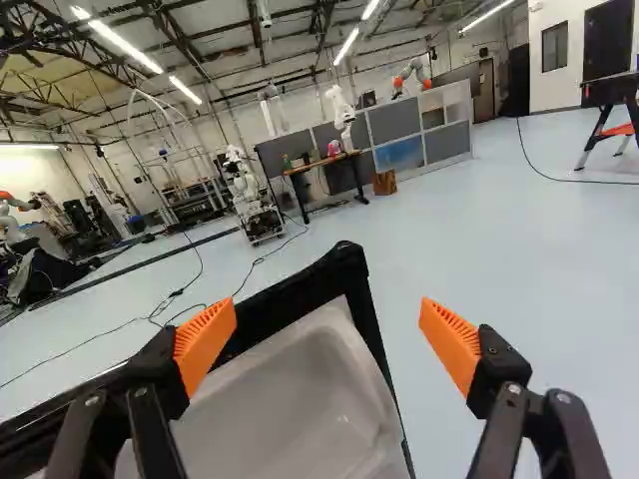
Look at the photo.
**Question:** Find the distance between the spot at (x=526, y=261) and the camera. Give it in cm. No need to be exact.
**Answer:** 145 cm

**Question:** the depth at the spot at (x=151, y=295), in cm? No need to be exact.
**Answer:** 255 cm

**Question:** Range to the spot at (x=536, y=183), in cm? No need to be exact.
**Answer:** 251 cm

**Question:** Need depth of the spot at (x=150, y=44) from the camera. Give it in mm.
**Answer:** 4600 mm

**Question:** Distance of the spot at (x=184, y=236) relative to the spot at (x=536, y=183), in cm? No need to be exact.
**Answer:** 576 cm

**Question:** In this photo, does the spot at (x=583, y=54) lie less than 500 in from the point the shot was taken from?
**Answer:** yes

